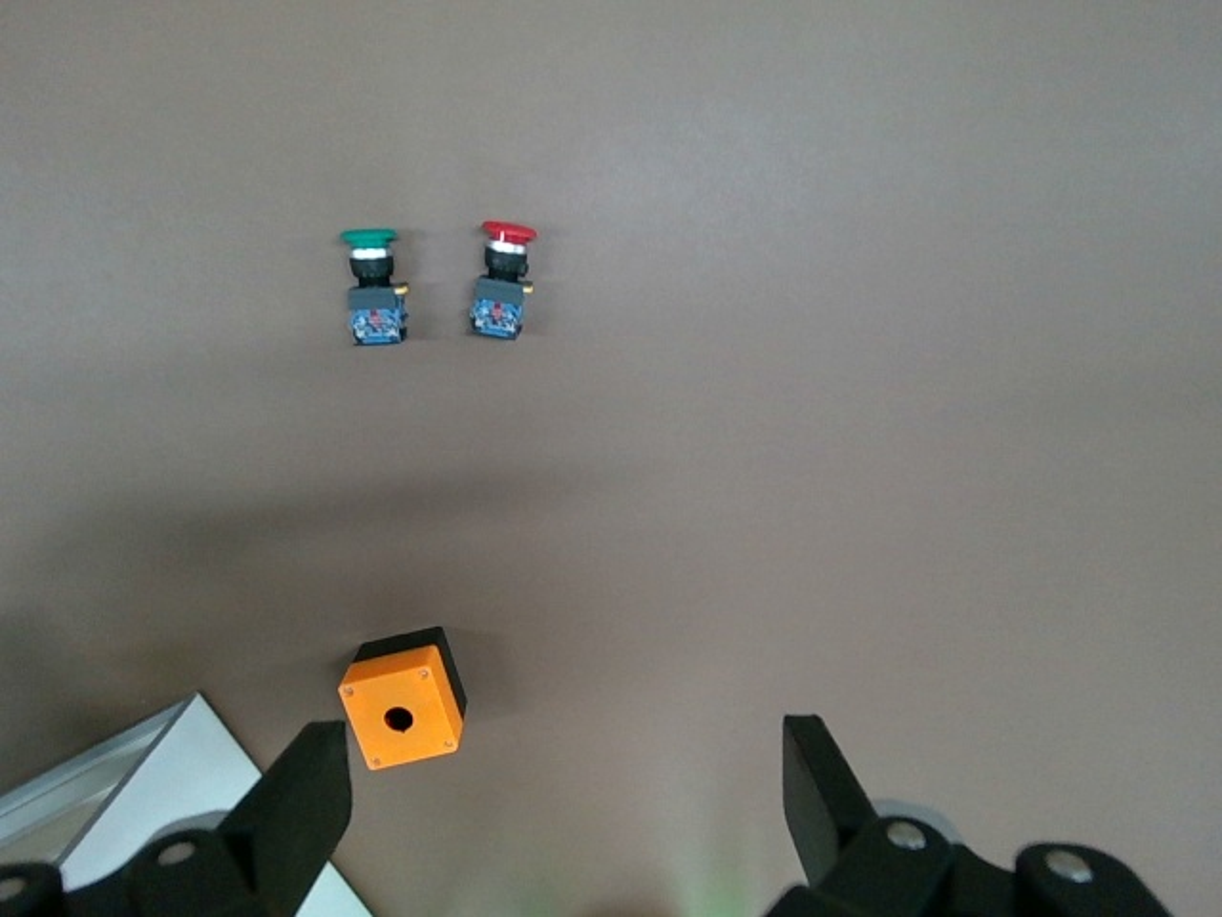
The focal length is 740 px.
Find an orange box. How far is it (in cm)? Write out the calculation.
Position in the image: (401, 688)
Opposite edges: (389, 639), (417, 758)
Apparent size = sqrt((417 - 389)^2 + (758 - 639)^2) = 122 px
True size ≈ 9.6 cm
Distance from the camera = focal length * true size / apparent size = 740 * 9.6 / 122 = 58.2 cm
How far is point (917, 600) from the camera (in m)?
0.63
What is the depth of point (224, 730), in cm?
61.6
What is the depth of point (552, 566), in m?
0.60
